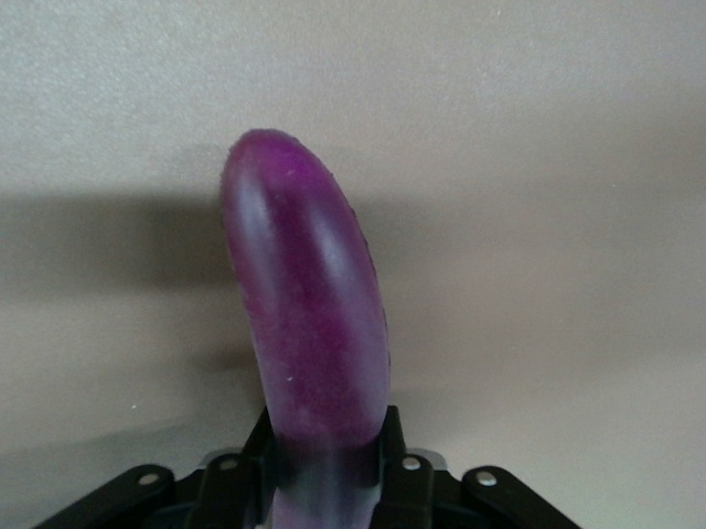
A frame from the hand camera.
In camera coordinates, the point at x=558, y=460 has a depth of 9.1 in.
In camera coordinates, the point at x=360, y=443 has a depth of 5.1 in.
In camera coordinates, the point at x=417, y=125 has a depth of 5.9 in.
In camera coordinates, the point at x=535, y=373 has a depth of 8.1 in.
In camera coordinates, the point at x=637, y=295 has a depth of 8.7 in.
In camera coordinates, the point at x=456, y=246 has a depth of 6.7 in.
